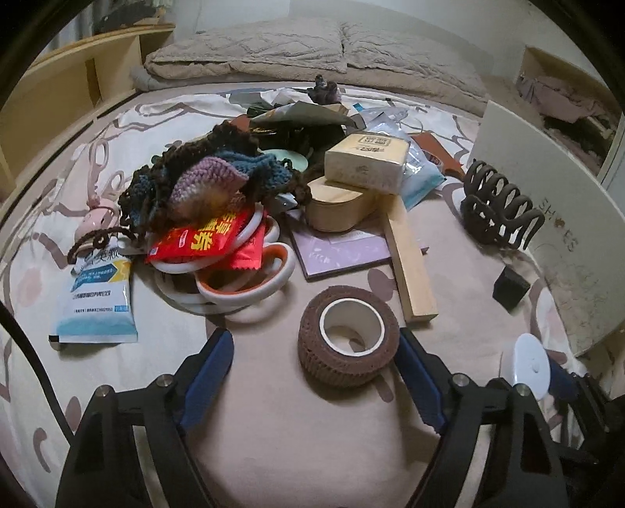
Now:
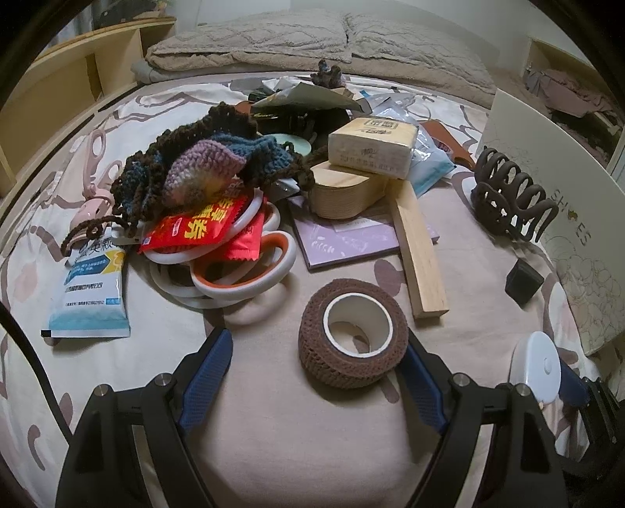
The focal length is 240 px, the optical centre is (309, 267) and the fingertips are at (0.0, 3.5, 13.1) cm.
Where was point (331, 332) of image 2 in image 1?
[327, 334]
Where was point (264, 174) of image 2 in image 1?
[265, 190]
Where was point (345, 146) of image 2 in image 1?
[340, 164]
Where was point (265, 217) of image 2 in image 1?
[265, 230]
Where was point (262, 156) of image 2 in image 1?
[263, 172]
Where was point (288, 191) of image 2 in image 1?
[287, 205]
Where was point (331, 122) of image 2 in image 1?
[327, 137]
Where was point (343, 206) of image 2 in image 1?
[338, 220]
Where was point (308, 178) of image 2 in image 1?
[305, 193]
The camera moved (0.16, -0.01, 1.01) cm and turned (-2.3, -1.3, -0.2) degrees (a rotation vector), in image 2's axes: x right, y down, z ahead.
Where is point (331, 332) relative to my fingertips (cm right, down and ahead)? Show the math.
Same point in image 1: (327, 334)
Lens distortion: small
With the camera's turn undone = (327, 334) rotated by (2.3, 1.3, 0.2) degrees = (332, 324)
Disparity in y = 324 - 332 = -8 px, too small to triangulate
Estimated depth ≈ 11.0 cm
Right of the camera = (x - centre x) * depth / focal length = (331 - 309) * 11.0 / 240 = 1.0 cm
Down from the camera = (y - centre y) * depth / focal length = (332 - 267) * 11.0 / 240 = 3.0 cm
From the fingertips = (right, down, depth) - fingertips = (1.0, 3.0, 11.0) - (0.0, 3.5, 13.1) = (1.0, -0.5, -2.1) cm
Would the fingertips close on that exact spot? yes
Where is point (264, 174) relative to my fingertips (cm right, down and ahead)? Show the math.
Same point in image 1: (265, 190)
Lens distortion: small
With the camera's turn undone = (265, 190) rotated by (2.3, 1.3, 0.2) degrees = (270, 179)
Disparity in x = 270 - 264 = 6 px, too small to triangulate
Estimated depth ≈ 11.6 cm
Right of the camera ≈ -2.3 cm
Down from the camera ≈ -4.8 cm
From the fingertips = (right, down, depth) - fingertips = (-2.3, -4.8, 11.6) - (0.0, 3.5, 13.1) = (-2.3, -8.3, -1.5) cm
Would the fingertips close on that exact spot? no
